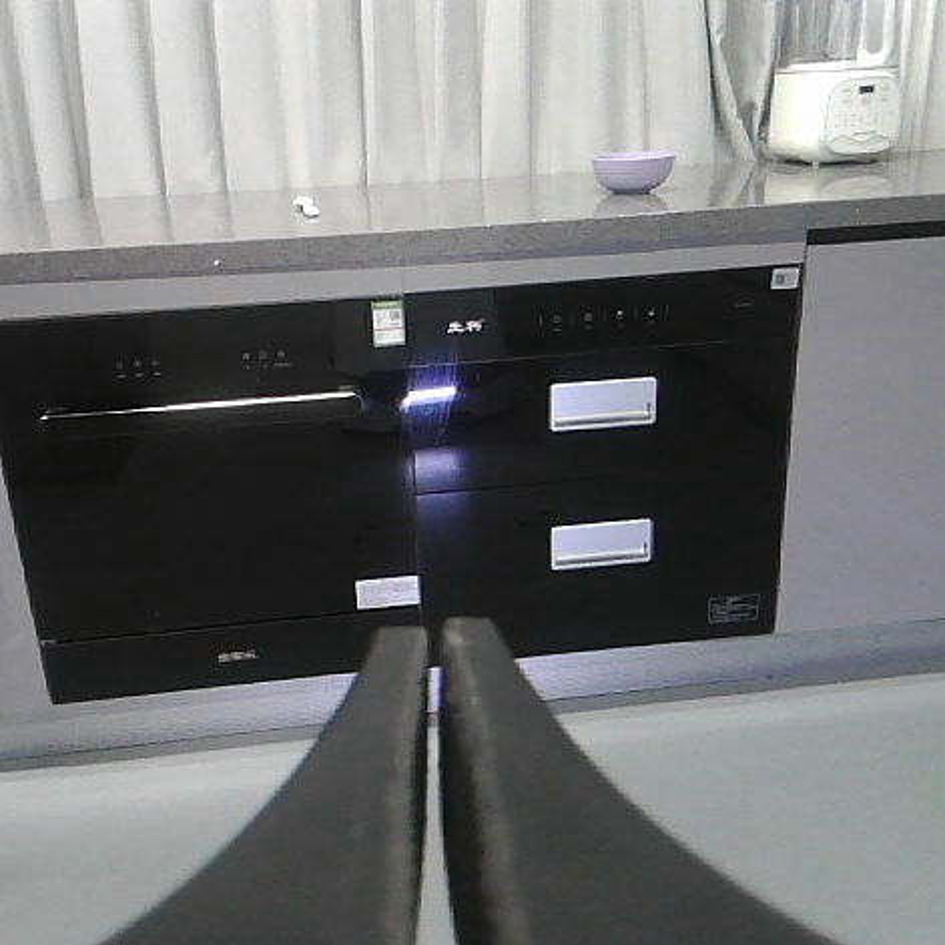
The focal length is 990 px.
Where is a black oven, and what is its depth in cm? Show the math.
Location: (199, 484)
Edge pixels: (13, 512), (787, 450)
Apparent size = sqrt((787 - 13)^2 + (512 - 450)^2) = 776 px
Physical size: about 115.6 cm
Distance from the camera = focal length * physical size / apparent size = 990 * 115.6 / 776 = 147.5 cm
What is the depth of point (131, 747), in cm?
160.7
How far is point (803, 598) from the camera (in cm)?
165.2
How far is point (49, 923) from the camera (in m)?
1.294
